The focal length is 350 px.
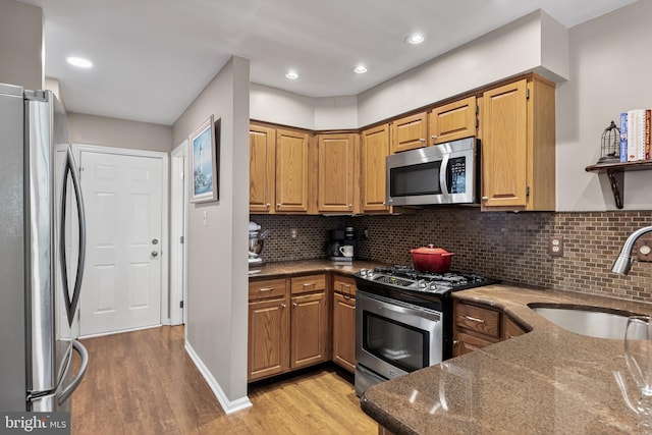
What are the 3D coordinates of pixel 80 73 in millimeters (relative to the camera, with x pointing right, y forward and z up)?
(-1931, 2760, 1132)

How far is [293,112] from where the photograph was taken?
3.19m

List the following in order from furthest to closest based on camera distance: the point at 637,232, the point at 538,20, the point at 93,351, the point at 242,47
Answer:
the point at 93,351 → the point at 242,47 → the point at 538,20 → the point at 637,232

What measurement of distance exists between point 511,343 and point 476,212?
5.23 feet

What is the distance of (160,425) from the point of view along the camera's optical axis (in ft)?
7.39

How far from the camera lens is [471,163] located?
7.34 ft

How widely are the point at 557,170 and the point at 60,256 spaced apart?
257 cm

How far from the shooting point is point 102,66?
2635 millimetres

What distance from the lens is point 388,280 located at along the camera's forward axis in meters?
2.45

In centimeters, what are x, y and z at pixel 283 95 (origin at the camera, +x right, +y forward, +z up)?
(-38, 313, 109)

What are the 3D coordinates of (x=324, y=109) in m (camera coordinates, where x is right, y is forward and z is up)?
(-0.01, 3.34, 1.03)

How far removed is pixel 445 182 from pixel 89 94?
10.5ft

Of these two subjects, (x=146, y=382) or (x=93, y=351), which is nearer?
(x=146, y=382)

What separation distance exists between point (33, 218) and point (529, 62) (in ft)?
7.96

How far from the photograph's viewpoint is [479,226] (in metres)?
2.59

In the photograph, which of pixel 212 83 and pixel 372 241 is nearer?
pixel 212 83

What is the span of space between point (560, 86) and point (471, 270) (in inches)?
53.3

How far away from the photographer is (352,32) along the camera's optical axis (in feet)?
7.18

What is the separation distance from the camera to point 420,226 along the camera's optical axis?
305cm

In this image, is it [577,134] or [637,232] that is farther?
[577,134]

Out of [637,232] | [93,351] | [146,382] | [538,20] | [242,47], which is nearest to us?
[637,232]

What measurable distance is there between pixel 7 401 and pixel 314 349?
212 cm

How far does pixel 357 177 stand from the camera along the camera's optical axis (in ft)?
10.7
